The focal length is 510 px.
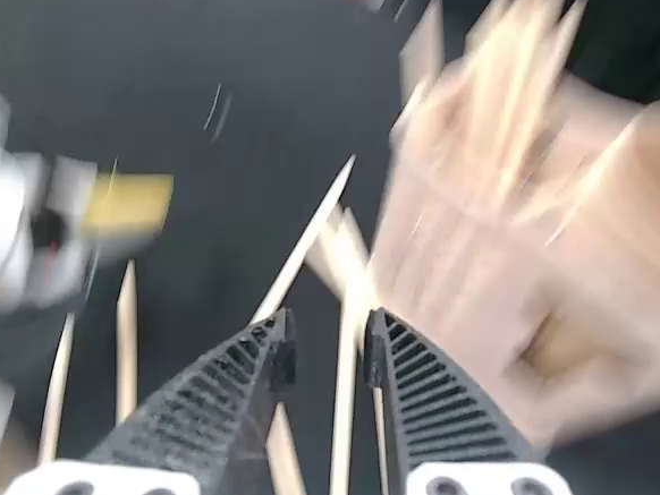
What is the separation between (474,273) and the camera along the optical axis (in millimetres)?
234

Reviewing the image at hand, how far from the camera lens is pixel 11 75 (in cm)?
34.9

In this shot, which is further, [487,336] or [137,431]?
[487,336]

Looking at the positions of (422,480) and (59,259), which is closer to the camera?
(422,480)

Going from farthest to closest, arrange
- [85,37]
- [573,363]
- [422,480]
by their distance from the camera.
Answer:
[85,37] → [573,363] → [422,480]

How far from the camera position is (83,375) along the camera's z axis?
0.27m

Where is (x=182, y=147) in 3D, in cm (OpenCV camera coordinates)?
(-9.7, -6.5, 33.5)

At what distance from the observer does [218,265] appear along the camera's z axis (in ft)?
0.99

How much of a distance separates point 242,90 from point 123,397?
8.43 inches

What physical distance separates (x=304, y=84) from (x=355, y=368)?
0.20 metres

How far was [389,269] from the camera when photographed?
0.29m

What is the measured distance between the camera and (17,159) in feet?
1.05

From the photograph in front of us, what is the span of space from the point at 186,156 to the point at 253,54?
3.96 inches

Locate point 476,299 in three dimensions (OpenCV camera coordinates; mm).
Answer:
(70, 25, 246)

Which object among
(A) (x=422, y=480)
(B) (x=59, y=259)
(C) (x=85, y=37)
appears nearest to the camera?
(A) (x=422, y=480)

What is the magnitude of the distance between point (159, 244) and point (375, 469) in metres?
0.17

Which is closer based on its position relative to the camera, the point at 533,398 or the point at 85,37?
the point at 533,398

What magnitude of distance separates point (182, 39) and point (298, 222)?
0.17 meters

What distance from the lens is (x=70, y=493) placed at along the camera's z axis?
7.1 cm

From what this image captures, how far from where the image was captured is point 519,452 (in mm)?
84

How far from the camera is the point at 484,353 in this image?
27.3 centimetres

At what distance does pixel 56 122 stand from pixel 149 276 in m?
0.13

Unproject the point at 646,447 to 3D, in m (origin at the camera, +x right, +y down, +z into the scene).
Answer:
(0.172, 0.109, 0.282)
